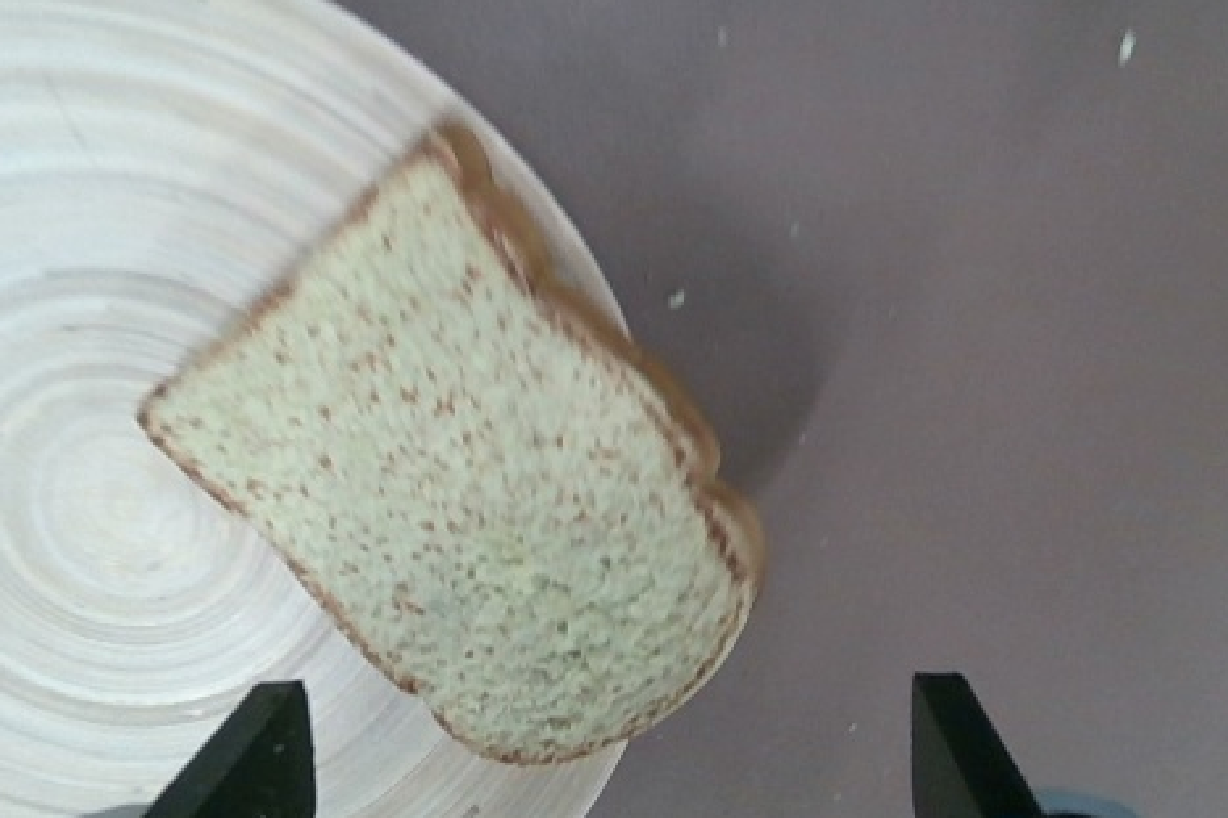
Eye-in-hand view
will need to grip the bread, how wide is it
In millimetres, please. Leave out the unit.
134
If you measured straight from the bread at (x=458, y=453) to the plate at (x=98, y=122) with a ruler, what would you get, in millimetres? Leave out the unit.
120
